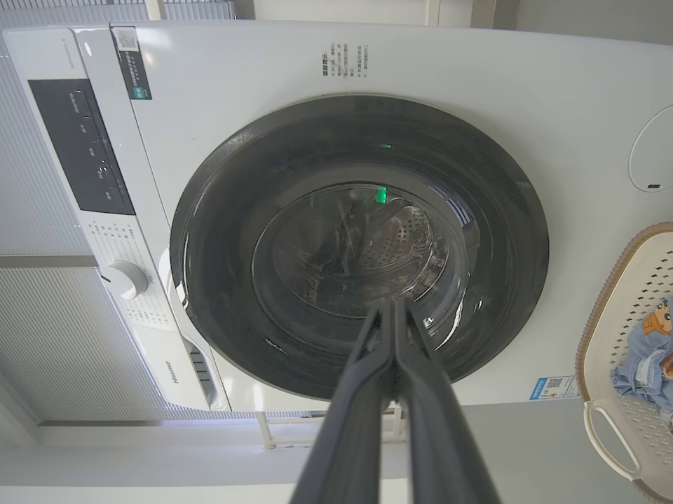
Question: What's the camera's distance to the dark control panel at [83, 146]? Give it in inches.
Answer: approx. 14.0 inches

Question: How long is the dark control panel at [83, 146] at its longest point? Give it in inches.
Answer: approx. 5.7 inches

